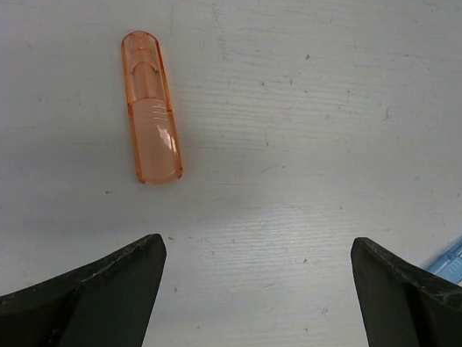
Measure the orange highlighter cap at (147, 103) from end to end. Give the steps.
True size ≈ 8.4 cm
Edge pixels: (136, 32), (161, 182)
Size in pixels = sqrt((161 - 136)^2 + (182 - 32)^2) = 152 px
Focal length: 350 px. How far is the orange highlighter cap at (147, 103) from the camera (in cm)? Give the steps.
Distance from the camera = focal length * true size / size in pixels = 350 * 8.4 / 152 = 19.3 cm
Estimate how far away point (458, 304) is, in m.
0.075
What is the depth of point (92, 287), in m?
0.091
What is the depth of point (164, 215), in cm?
21.9
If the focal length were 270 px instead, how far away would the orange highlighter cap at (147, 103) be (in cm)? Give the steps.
Distance from the camera = focal length * true size / size in pixels = 270 * 8.4 / 152 = 14.9 cm
